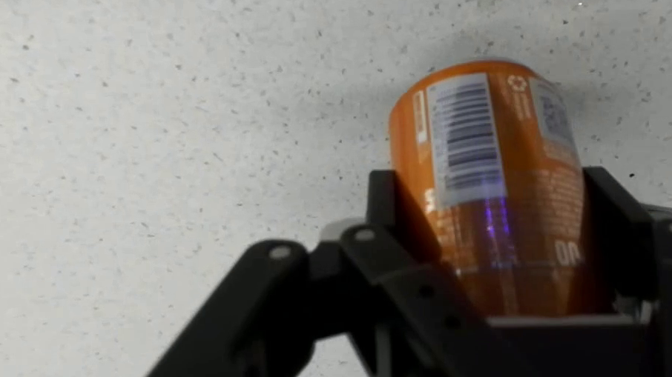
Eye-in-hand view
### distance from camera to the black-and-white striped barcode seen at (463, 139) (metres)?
Estimated at 0.145 metres.

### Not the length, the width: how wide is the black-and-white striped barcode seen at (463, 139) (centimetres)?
It measures about 1.8 centimetres.

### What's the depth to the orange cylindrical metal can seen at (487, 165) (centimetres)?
It's 13.9 centimetres away.

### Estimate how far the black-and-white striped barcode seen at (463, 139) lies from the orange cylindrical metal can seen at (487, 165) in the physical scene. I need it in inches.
Just about 0.4 inches.

